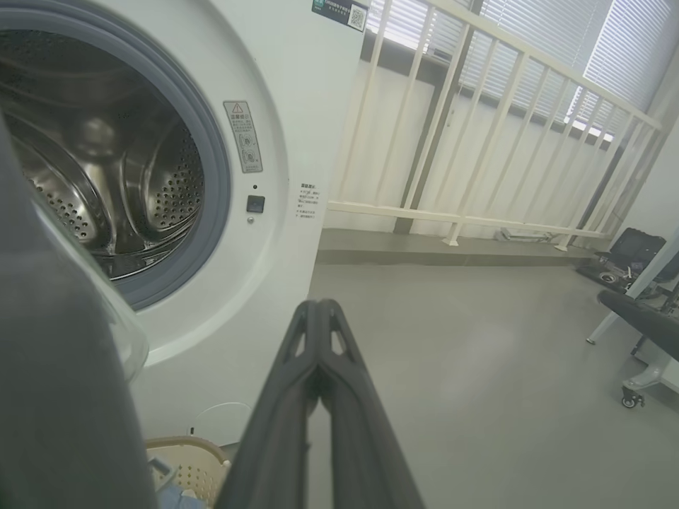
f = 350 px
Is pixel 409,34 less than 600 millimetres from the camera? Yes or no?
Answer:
No
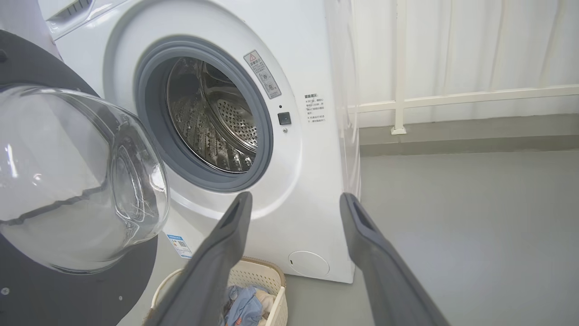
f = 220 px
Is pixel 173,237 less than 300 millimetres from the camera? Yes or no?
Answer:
No
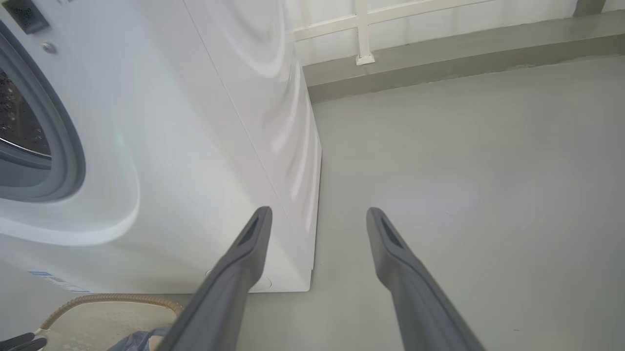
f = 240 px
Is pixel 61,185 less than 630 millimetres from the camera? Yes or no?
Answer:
Yes
